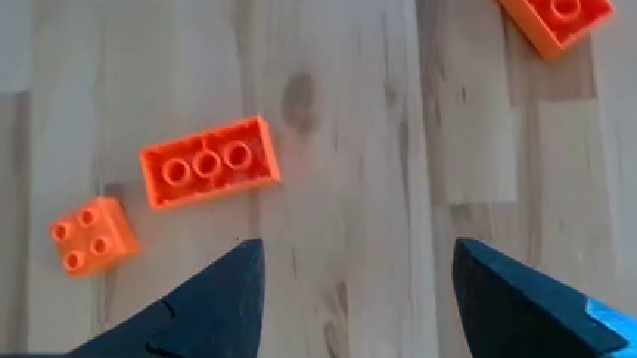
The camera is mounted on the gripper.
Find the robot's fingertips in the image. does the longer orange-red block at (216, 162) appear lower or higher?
higher
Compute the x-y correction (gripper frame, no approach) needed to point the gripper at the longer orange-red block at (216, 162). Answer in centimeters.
left 6.4 centimeters, down 2.4 centimeters
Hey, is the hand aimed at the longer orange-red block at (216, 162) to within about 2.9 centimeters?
no
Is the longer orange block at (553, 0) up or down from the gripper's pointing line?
up
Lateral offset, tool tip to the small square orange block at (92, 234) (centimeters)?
left 12.6 centimeters
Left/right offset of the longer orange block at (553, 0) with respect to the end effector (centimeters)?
right 10.1 centimeters
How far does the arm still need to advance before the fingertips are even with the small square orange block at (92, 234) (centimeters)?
about 11.9 centimeters
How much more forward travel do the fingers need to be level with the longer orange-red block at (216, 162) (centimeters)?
about 13.5 centimeters
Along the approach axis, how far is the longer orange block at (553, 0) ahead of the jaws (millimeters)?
about 147 millimeters
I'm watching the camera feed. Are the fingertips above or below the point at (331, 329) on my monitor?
above
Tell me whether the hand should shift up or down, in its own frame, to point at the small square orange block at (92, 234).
down
